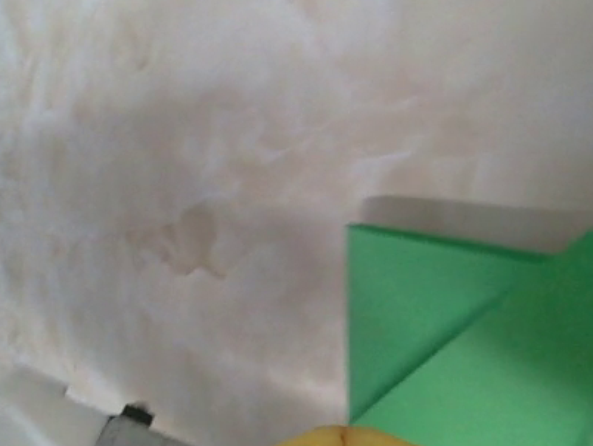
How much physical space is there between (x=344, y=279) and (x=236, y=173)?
59 mm

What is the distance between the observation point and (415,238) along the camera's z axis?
13.9 cm

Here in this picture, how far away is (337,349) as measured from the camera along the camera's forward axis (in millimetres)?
169

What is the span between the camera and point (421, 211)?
0.142m

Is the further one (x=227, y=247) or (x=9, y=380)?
(x=227, y=247)

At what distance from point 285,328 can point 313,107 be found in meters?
0.070

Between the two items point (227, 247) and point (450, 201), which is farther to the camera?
point (227, 247)

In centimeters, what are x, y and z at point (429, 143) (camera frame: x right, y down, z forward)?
(3.2, -1.9, 13.8)

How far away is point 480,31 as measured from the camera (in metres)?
0.125

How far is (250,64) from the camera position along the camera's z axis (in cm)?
18.8

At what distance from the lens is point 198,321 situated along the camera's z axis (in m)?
0.226

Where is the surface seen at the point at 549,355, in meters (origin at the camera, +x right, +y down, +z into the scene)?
(0.049, 0.026, 0.109)

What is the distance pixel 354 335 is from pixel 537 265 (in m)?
0.058

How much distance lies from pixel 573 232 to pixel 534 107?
2.7 cm

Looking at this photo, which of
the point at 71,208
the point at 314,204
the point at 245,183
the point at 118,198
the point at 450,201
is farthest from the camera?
the point at 71,208

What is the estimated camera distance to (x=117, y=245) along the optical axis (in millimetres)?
276

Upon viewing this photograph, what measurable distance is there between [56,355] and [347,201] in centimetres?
26.5

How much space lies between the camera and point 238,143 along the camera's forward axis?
0.197 metres

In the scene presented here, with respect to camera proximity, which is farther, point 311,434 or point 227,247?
point 227,247

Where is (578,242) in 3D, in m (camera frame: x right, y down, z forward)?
(0.052, 0.004, 0.104)

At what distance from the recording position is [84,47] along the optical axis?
0.931 ft

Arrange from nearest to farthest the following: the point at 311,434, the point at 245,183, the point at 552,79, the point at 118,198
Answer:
the point at 311,434
the point at 552,79
the point at 245,183
the point at 118,198

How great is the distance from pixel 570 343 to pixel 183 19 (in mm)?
174
